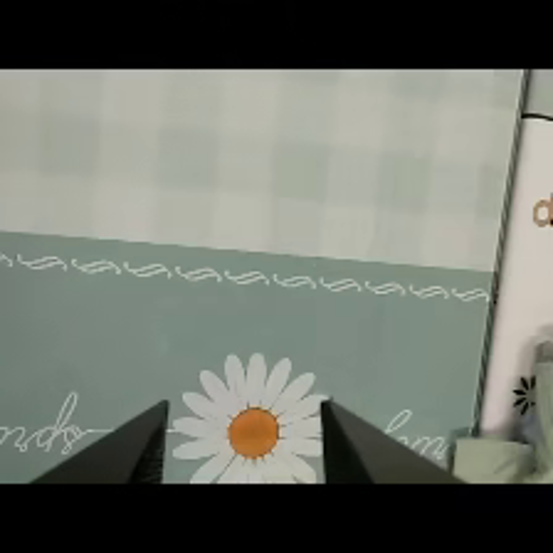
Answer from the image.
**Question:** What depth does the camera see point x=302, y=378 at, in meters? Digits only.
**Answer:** 0.423

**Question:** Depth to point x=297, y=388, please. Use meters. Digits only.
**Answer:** 0.423

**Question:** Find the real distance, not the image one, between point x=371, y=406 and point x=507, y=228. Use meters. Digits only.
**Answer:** 0.172

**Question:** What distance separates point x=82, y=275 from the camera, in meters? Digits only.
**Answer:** 0.388

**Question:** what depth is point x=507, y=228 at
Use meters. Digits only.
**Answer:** 0.435

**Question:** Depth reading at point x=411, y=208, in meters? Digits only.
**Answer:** 0.422

